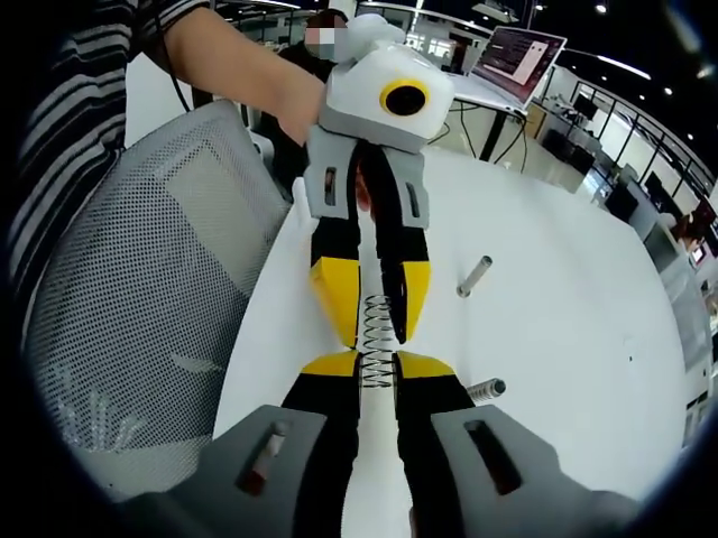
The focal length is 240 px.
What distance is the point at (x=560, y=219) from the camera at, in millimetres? 419 millimetres.
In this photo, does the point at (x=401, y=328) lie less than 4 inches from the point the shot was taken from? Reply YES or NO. NO.
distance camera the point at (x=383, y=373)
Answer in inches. 4.6 inches.
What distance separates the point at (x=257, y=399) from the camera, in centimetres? 15.4 centimetres.
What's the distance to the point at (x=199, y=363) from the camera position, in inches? 6.4 inches.
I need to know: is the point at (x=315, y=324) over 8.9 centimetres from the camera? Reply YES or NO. YES.
